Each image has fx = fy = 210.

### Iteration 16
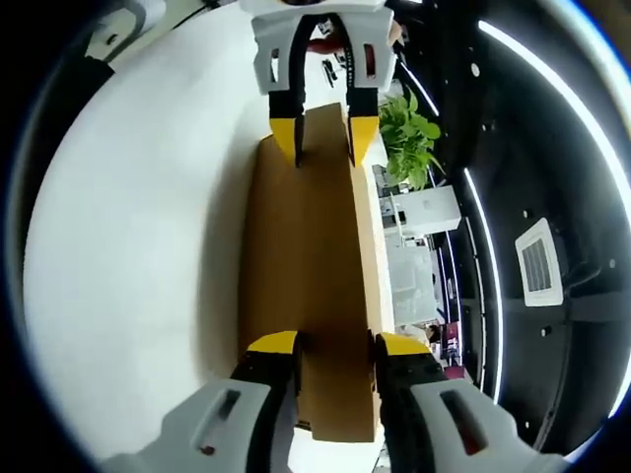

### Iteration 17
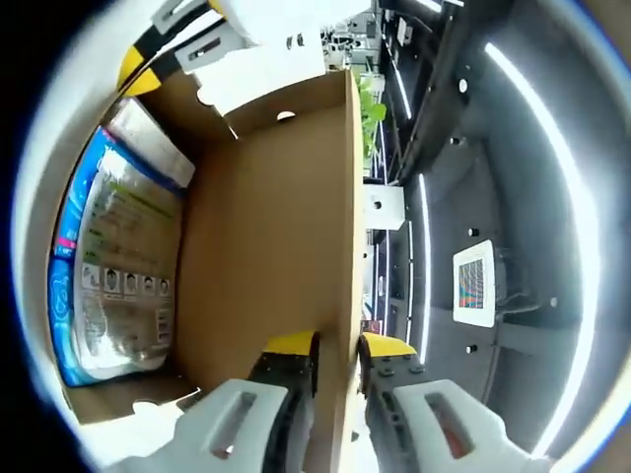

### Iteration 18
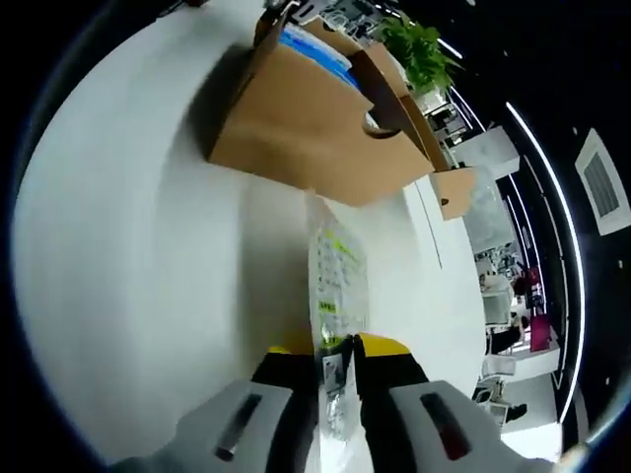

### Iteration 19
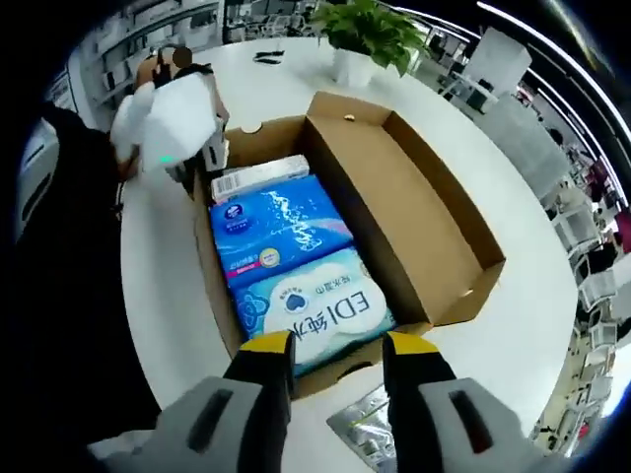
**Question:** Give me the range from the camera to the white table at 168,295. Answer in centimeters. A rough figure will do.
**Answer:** 20

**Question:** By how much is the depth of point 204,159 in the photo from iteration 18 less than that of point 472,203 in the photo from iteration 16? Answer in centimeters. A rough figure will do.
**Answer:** 395

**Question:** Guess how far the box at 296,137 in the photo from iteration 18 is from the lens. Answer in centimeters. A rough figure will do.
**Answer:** 11

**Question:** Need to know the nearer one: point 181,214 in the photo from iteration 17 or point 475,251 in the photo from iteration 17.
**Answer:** point 181,214 in the photo from iteration 17

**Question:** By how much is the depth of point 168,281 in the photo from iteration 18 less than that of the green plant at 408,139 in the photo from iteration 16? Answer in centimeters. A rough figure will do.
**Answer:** 51

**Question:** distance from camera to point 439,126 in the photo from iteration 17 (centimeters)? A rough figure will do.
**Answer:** 319

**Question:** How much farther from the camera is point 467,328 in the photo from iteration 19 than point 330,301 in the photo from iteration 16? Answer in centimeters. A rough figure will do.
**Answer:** 13

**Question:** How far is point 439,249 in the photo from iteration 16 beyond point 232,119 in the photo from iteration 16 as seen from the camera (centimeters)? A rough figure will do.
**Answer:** 521

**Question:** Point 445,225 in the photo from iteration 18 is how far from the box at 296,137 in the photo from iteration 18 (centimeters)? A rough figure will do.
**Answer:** 49

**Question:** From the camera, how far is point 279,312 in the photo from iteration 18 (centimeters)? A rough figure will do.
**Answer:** 13

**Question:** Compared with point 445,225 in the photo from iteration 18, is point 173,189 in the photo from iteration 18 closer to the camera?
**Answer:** yep

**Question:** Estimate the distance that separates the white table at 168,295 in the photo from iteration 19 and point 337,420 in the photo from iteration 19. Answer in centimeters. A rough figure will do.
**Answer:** 26

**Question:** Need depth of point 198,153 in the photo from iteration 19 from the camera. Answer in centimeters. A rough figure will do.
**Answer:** 19

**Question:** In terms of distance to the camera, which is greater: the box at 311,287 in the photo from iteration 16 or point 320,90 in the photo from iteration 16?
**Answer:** point 320,90 in the photo from iteration 16

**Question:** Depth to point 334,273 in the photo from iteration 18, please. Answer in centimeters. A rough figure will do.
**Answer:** 11

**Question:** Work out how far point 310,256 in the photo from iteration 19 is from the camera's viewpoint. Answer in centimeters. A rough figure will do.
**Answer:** 20

